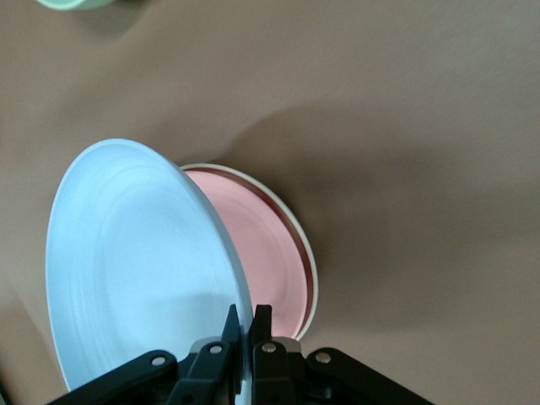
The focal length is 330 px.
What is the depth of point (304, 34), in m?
0.247
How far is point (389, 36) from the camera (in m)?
0.224
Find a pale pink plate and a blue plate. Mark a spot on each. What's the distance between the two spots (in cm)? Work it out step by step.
Pale pink plate: pixel (268, 238), depth ~ 27.2 cm
Blue plate: pixel (145, 274), depth ~ 22.4 cm
Difference in the image plane ~ 8.7 cm
Depth difference = 27.2 - 22.4 = 4.8 cm
Total distance = sqrt(difference in the image plane**2 + depth difference**2) = sqrt(8.7**2 + 4.8**2) = 9.9 cm
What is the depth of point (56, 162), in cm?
40.4
